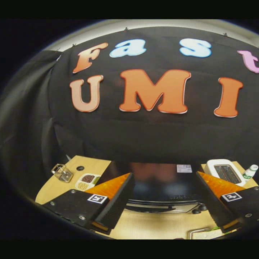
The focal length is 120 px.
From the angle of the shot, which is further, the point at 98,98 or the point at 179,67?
the point at 98,98

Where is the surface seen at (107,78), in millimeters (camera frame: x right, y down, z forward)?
(-135, -306, 579)

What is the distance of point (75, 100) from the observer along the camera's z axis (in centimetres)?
70.5

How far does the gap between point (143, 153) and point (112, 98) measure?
40.5cm

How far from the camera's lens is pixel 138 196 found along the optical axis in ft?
0.876

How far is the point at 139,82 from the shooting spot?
1.744 ft

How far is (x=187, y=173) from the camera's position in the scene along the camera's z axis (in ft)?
1.112

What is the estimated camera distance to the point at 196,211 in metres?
0.255

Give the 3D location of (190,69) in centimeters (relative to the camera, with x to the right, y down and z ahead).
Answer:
(25.8, -33.3, 43.0)

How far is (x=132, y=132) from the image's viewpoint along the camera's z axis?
65.6cm

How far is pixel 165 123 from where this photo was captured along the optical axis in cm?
57.5

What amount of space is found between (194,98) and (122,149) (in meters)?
0.534

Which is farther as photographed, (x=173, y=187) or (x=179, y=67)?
(x=179, y=67)

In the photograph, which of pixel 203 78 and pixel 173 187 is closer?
pixel 173 187

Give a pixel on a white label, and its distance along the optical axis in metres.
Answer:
[183,168], 0.369 metres

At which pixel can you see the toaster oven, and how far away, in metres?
(161, 183), 0.311 metres

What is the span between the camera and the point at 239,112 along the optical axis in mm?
415

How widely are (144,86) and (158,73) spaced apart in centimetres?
9.9

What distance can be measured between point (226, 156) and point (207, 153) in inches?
5.88
